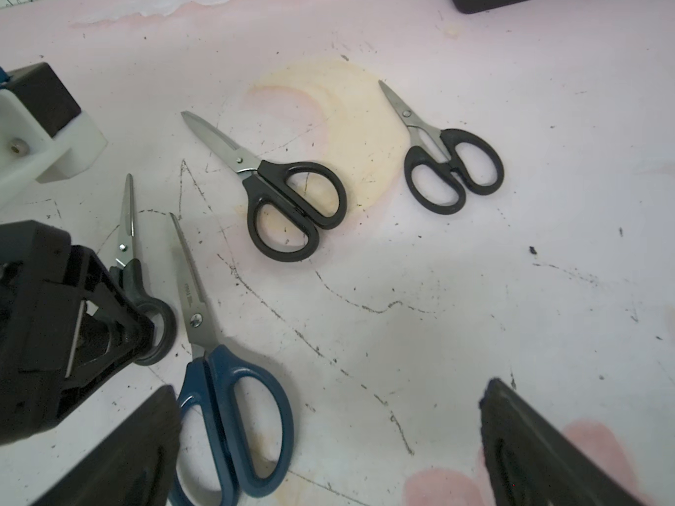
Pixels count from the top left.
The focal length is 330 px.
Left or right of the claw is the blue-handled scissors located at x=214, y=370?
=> Left, judging by the image.
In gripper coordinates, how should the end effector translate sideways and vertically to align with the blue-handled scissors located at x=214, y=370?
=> It's 62 millimeters left and 66 millimeters down in the gripper's frame.
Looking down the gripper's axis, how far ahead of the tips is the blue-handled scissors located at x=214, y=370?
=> 63 millimeters more.
